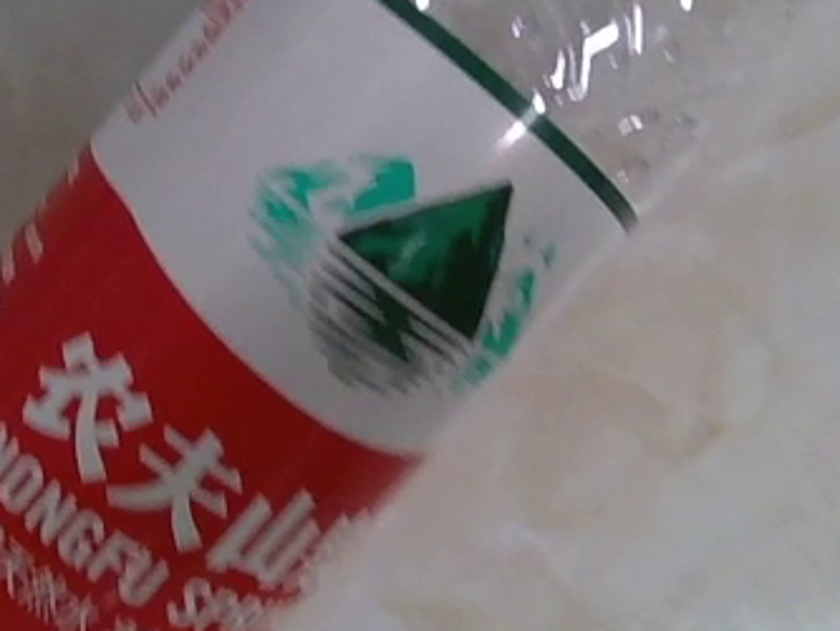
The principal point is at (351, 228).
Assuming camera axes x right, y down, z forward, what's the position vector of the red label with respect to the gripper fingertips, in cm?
[-3.0, -0.3, 1.7]

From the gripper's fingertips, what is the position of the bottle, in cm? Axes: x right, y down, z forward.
[0.7, -4.8, 1.0]

